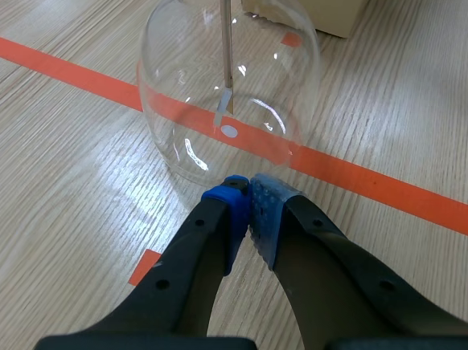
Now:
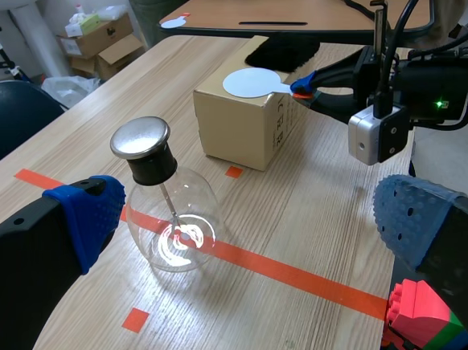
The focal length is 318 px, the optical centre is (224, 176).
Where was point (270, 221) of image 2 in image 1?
[371, 115]
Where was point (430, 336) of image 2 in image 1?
out of view
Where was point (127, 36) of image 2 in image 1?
out of view
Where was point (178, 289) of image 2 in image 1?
hidden
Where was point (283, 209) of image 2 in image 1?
[389, 98]
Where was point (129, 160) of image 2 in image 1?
out of view
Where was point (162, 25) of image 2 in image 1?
out of view
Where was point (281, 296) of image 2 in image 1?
[413, 238]
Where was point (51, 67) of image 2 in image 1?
out of view
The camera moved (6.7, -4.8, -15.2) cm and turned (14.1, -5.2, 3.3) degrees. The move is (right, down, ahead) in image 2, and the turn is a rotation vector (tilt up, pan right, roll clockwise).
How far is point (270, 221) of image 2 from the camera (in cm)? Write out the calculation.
Same point in image 1: (371, 115)
Lens distortion: small
With the camera's turn undone = (371, 115) rotated by (-14.1, 5.2, -3.3) degrees = (403, 184)
Disparity in x = 403 - 270 = 133 px
Pixels from centre = 403 - 224 = 179 px
Depth = (focal length * move right - pixels from centre * move ahead) / disparity = (318 * 6.7 - 179 * (-15.2)) / 133 = (2130.6 - (-2720.8)) / 133 = 4851.4 / 133 = 36.5 cm
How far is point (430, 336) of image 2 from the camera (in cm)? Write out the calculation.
Same point in image 1: out of view, so can't triangulate
Depth: about 24.7 cm
